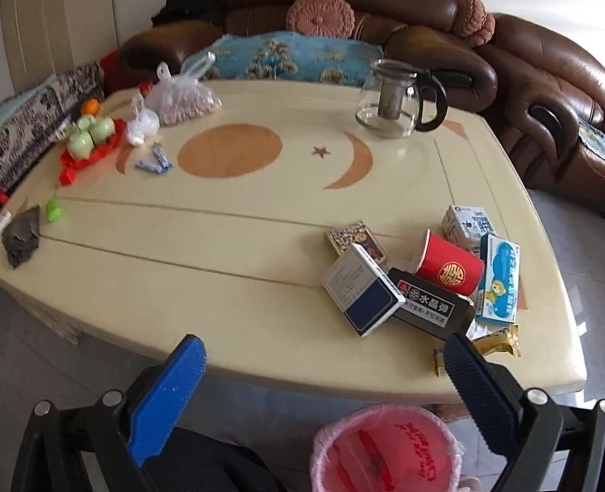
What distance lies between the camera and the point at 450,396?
27.2cm

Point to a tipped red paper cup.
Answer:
(451,267)

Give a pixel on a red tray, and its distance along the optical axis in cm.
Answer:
(100, 154), 52.8 cm

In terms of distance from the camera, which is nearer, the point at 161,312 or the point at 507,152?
the point at 161,312

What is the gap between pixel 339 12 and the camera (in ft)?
3.896

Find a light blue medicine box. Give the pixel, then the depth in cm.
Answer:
[498, 280], 31.1 cm

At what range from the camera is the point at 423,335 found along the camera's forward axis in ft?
1.037

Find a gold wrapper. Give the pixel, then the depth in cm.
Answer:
[501,345], 24.6 cm

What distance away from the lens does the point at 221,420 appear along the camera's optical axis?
0.642m

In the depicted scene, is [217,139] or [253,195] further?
[217,139]

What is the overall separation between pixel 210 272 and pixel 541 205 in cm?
163.0

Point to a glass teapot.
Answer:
(395, 98)

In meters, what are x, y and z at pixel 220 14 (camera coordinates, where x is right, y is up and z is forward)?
(-0.523, 1.377, 1.298)

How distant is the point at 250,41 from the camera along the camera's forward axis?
3.926ft

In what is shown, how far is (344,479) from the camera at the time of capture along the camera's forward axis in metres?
0.522

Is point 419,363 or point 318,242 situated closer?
point 419,363

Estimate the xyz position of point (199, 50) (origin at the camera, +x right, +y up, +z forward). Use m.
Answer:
(-0.563, 1.022, 1.227)

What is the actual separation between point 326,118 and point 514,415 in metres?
0.662

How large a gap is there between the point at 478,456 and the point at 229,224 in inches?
33.26

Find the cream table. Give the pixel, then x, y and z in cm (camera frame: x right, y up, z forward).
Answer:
(231,235), at (-10.1, 1.6, 40.7)

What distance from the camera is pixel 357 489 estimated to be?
50.8cm

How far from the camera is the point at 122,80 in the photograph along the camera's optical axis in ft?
4.011

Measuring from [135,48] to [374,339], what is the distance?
1664 mm
